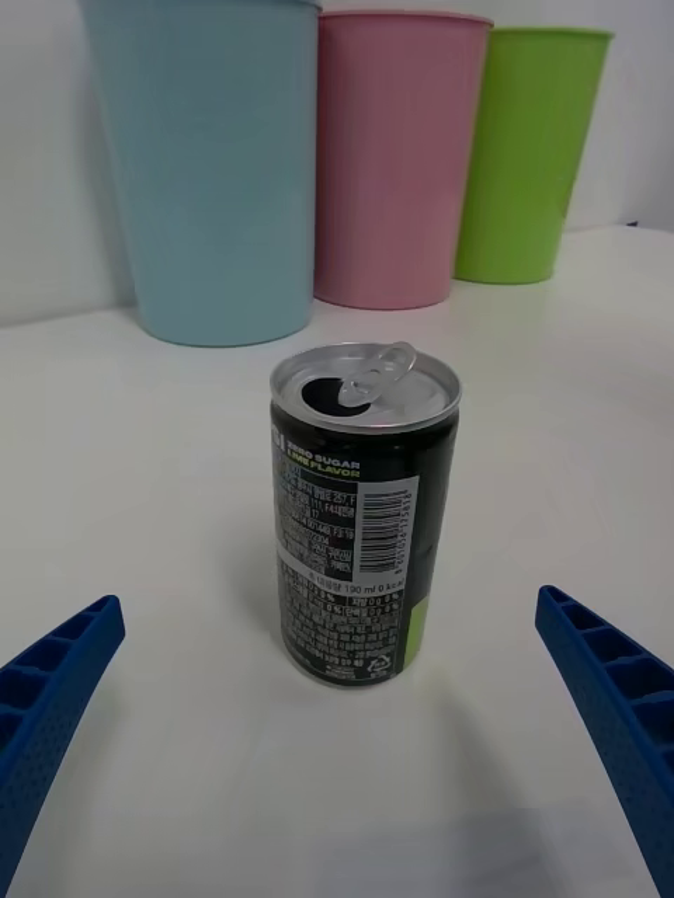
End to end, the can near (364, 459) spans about 0.111m.
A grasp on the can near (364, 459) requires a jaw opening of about 0.049m.
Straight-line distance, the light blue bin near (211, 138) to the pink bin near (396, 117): 0.160m.
